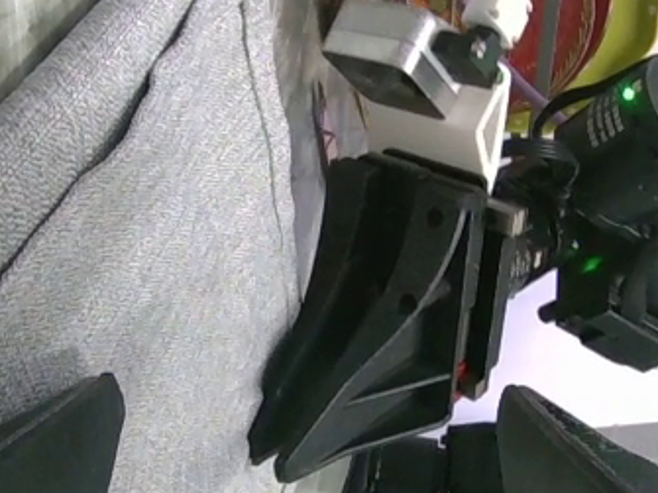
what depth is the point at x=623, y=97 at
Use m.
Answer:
0.312 m
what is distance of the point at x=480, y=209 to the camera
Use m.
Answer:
0.280 m
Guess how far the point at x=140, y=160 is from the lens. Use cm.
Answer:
16.5 cm
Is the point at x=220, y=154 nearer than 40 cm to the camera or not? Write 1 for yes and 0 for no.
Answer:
1
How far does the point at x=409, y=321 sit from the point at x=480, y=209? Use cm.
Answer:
4.8 cm
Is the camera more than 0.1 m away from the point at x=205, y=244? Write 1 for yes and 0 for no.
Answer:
1
